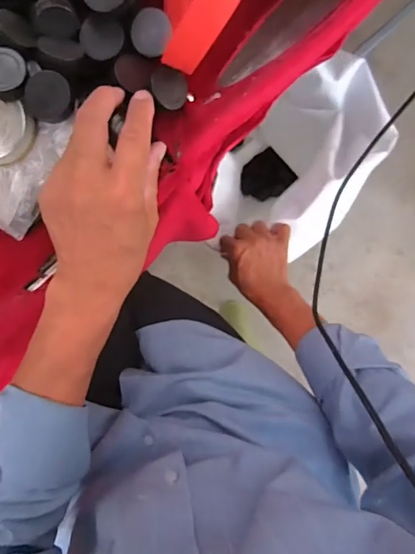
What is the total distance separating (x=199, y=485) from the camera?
1.162 ft

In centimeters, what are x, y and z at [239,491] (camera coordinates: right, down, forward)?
(2.5, 18.0, 35.8)

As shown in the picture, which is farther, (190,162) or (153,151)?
(190,162)

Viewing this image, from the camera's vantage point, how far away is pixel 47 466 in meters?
0.30

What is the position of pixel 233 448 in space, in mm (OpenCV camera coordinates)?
(23, 160, 398)

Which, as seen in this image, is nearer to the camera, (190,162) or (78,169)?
(78,169)

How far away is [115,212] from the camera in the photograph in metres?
0.26

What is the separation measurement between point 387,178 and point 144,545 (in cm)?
94.5

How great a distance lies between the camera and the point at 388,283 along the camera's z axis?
104.9 cm

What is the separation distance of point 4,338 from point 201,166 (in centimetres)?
24.1

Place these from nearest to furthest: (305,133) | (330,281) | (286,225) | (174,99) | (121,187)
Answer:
(121,187) < (174,99) < (286,225) < (305,133) < (330,281)

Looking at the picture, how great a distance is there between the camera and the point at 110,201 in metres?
0.26

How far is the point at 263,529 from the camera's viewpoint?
0.918 ft

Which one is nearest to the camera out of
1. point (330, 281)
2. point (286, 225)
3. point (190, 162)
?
point (190, 162)

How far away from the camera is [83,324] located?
0.29m

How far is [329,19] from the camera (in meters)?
0.32

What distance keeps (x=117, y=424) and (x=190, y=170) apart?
270mm

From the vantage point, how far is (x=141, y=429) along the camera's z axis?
16.74 inches

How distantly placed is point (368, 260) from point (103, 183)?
902mm

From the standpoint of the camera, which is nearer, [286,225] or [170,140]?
[170,140]

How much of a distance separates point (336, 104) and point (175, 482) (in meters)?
0.61

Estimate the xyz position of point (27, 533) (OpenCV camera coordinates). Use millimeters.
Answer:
(-132, 186, 294)

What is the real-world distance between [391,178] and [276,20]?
30.40 inches
